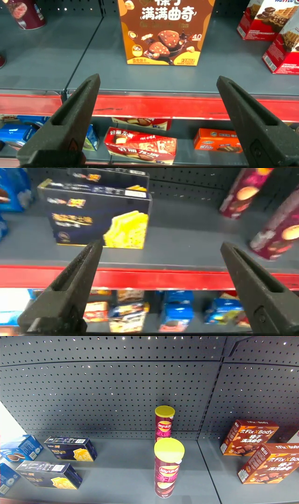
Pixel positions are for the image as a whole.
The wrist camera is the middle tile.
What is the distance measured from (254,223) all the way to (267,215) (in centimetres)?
12.4

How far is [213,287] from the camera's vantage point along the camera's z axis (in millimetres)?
321

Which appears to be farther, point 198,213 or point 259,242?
point 198,213

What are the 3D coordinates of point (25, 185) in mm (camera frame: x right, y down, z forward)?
(-275, -148, 339)

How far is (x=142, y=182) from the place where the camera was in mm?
322

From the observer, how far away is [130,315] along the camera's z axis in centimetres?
47.3

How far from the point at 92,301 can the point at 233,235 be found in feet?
1.75

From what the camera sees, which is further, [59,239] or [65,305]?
[59,239]

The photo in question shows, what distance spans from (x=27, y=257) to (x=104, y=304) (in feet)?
1.14

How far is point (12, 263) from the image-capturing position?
237 mm

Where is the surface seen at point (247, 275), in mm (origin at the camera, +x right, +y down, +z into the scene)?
(58, 13, 90)

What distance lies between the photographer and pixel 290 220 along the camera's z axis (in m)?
0.29

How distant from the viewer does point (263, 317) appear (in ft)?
0.25

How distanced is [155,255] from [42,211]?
0.898 feet

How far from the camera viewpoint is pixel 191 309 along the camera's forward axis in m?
0.55

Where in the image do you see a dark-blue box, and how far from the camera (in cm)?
(100,217), 25.1 cm

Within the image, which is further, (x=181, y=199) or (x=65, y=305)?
(x=181, y=199)

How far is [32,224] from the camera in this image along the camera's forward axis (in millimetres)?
304
